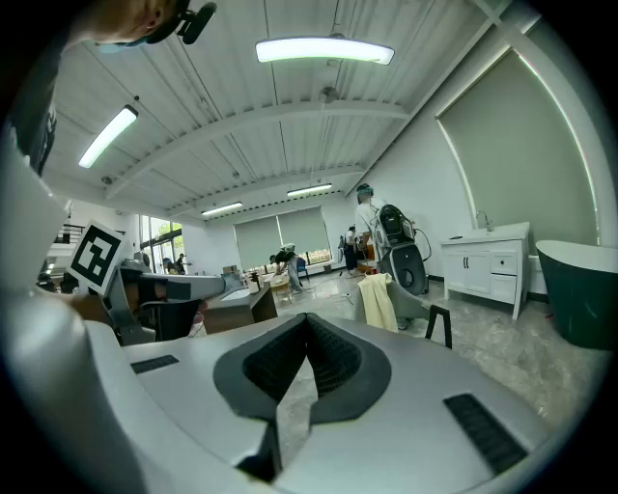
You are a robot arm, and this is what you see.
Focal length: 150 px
[request] Which is nearest the camera out of the spot at 333,223 and the spot at 374,123?
[reply] the spot at 374,123
[request] Depth check: which is nearer the camera, the chair at 425,309 or the spot at 354,160?
[reply] the chair at 425,309
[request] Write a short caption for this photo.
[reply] Gripper's view of a bright, busy workshop room
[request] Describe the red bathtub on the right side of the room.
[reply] The bathtub on the right is not red; it is dark green on the outside with a white interior.
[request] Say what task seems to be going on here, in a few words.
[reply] Unclear; the gripper isn't holding anything
[request] Given 600 cm, is the spot at 220,181 nearer the camera than that? (Y/N)
[reply] Y
